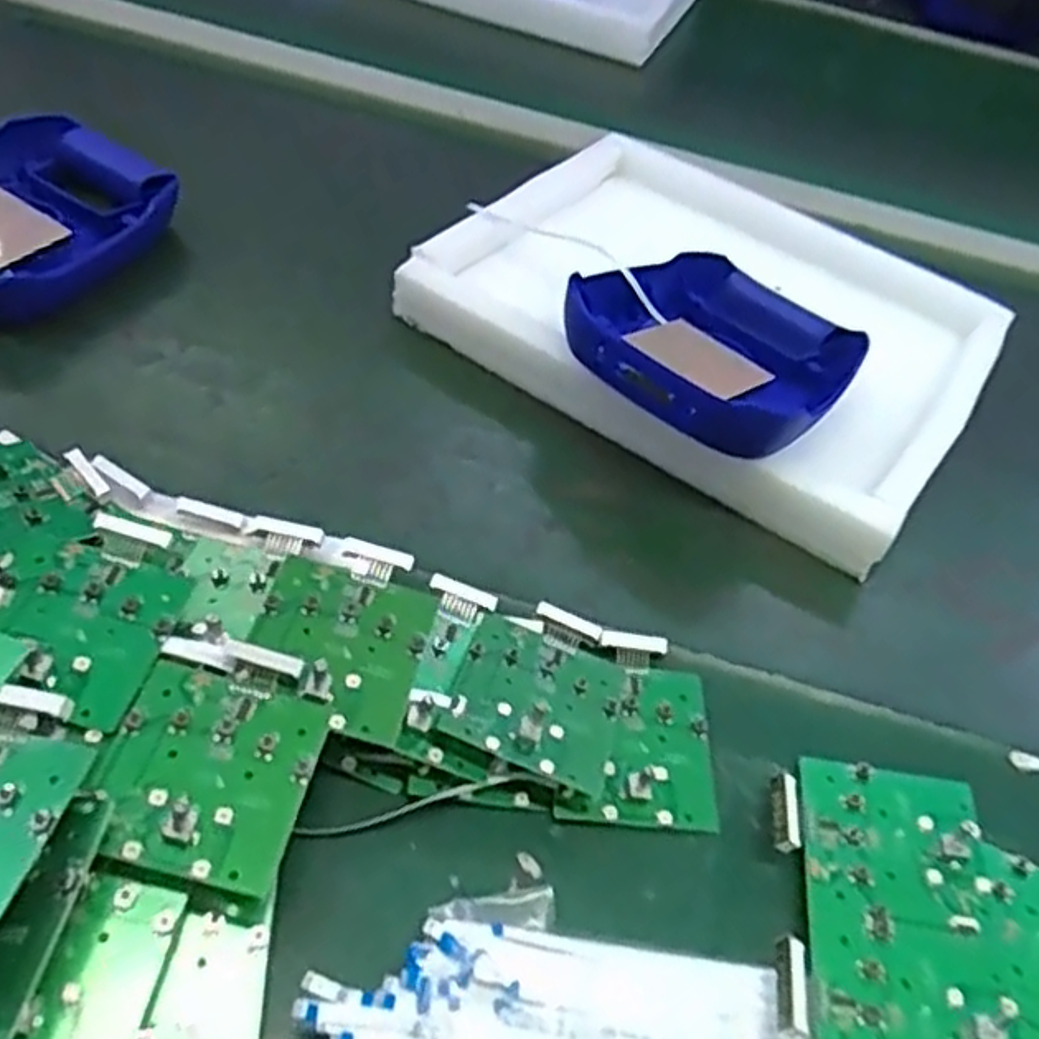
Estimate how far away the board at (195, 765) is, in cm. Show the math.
Opposite edges: (236, 675), (164, 881)
Real span ≈ 8.4 cm
Apparent span = √((236 - 164)² + (881 - 675)²) = 218 px
Focal length ≈ 1000 px
Distance = focal length · real span / apparent span = 1000 · 8.4 / 218 = 38.5 cm
